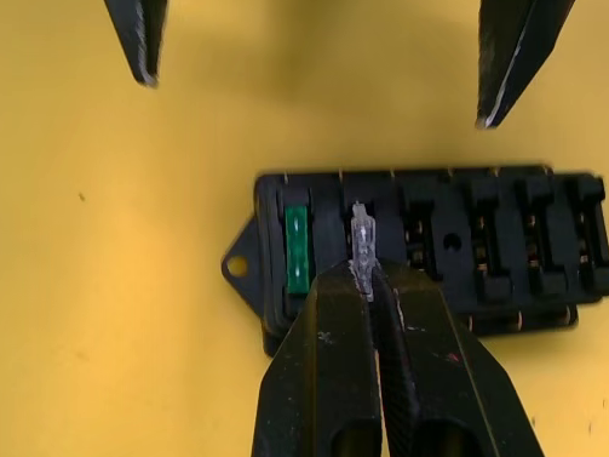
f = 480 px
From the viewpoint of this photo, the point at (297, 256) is 10.7 centimeters away.
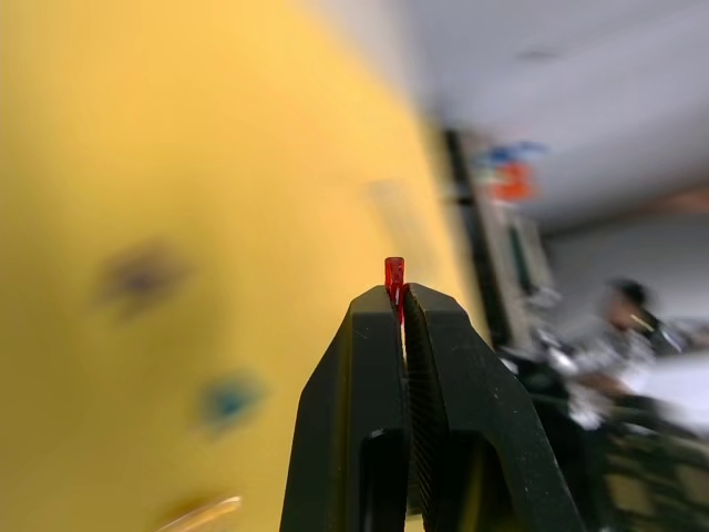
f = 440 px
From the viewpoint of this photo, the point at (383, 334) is 7.3 centimeters away.
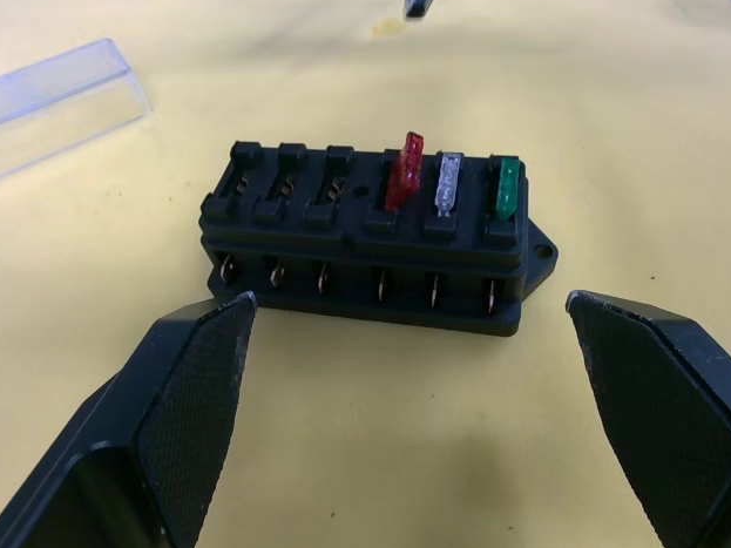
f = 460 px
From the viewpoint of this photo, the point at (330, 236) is 12.4 centimeters away.
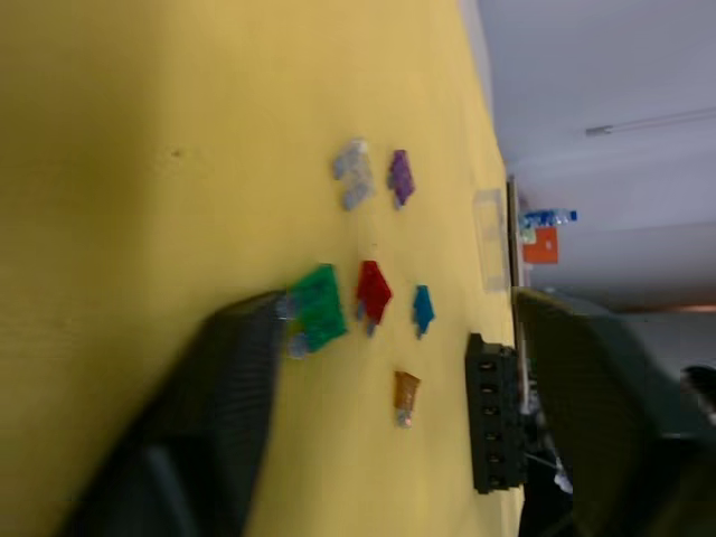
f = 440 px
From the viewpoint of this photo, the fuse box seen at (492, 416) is 28.8 centimeters away.
